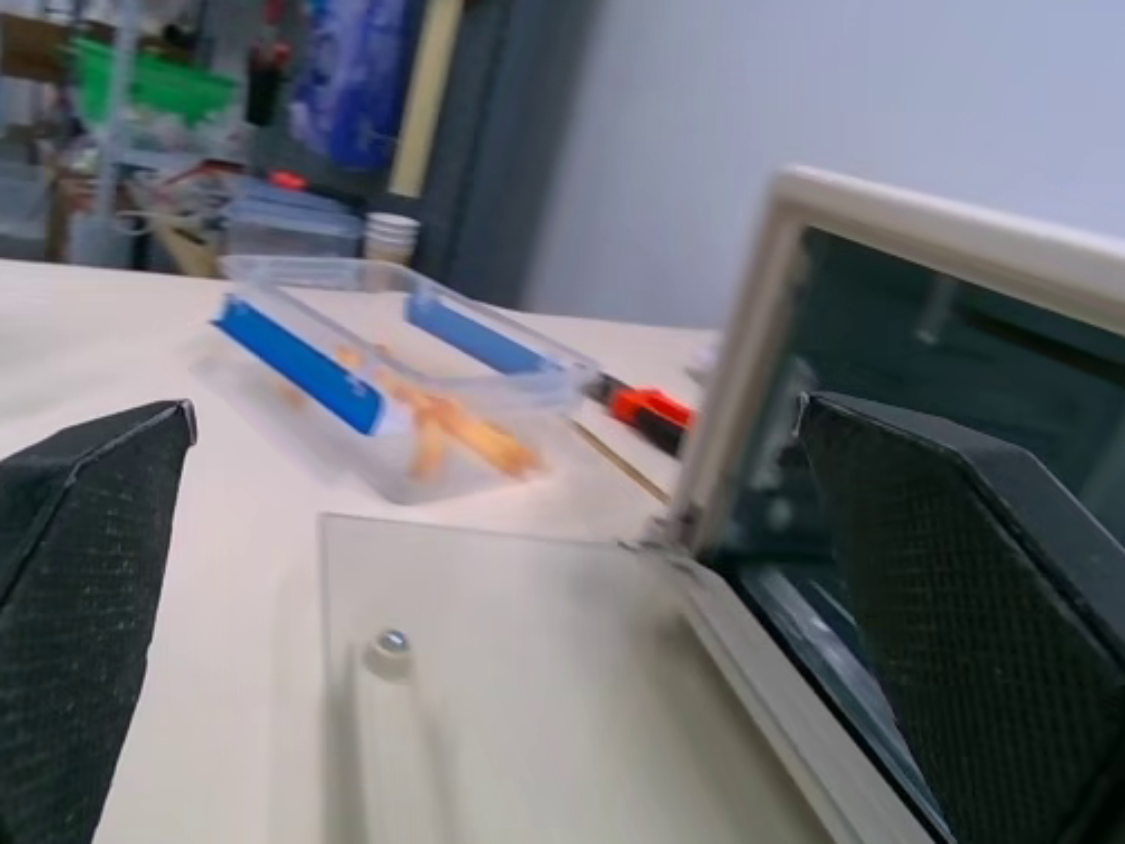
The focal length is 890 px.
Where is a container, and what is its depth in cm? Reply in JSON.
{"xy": [401, 379], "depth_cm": 40.9}
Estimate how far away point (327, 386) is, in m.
0.425
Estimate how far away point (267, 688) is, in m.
0.288
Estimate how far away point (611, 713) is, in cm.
30.7
